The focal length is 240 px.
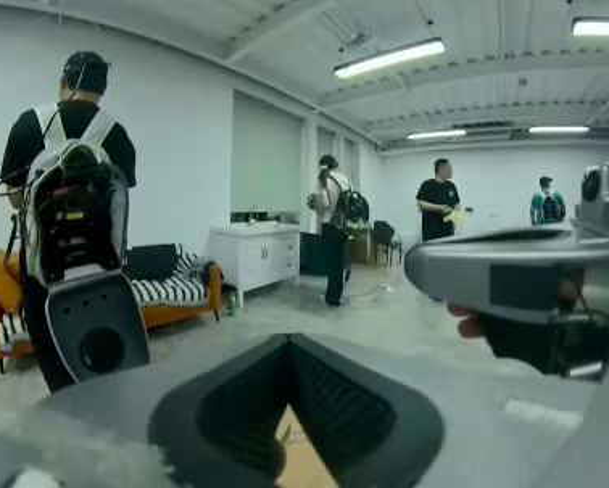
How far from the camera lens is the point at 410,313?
230.3cm

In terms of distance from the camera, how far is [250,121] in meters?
2.784

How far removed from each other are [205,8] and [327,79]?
1.886 metres

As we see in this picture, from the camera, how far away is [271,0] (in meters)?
1.432

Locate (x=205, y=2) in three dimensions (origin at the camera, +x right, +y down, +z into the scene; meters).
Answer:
(-0.803, -2.021, 1.353)

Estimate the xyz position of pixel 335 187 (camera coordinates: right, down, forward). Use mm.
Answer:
(302, -527, 2244)

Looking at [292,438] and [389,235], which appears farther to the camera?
[389,235]

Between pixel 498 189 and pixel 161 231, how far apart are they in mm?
5871

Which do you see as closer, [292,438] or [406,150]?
[292,438]

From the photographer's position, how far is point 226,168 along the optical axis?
250.5 cm

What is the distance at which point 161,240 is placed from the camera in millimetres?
2064

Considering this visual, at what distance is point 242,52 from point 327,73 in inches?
49.14

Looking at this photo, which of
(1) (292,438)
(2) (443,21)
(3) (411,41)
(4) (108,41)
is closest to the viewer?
(1) (292,438)

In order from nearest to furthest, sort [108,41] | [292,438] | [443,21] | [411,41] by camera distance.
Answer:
[292,438], [108,41], [443,21], [411,41]

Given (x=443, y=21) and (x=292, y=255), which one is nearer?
(x=443, y=21)

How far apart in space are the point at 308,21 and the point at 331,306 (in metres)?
2.789

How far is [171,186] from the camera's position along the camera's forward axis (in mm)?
2055

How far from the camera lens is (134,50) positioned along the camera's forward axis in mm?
1471

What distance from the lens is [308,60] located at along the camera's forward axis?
2.382 metres

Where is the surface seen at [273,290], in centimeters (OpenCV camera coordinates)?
(-36.4, 55.5, 284.2)

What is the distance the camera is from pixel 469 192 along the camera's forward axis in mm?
4629

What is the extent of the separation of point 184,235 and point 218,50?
1990 mm

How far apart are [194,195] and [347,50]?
7.568ft
